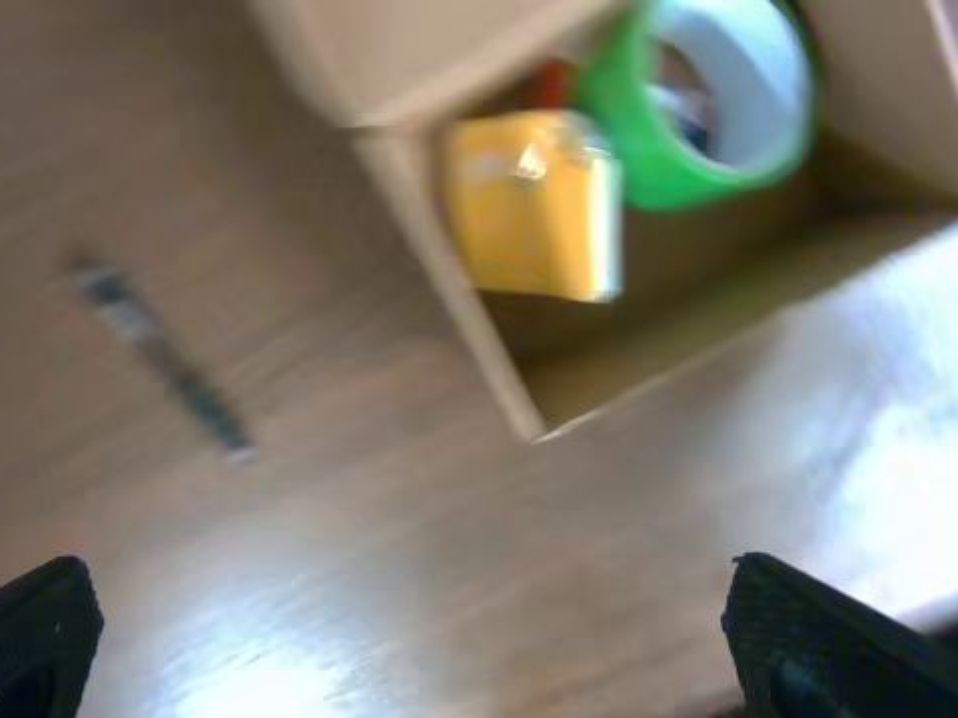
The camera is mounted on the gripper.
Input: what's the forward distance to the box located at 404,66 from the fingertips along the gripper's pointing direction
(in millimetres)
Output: 183
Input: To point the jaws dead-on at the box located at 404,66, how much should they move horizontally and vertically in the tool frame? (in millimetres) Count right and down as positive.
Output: -5, -65
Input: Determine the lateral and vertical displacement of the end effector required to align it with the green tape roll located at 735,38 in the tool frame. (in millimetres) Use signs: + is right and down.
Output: 140, -75
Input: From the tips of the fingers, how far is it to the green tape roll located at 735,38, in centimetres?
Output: 29.6
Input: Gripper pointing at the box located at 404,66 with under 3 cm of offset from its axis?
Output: No.
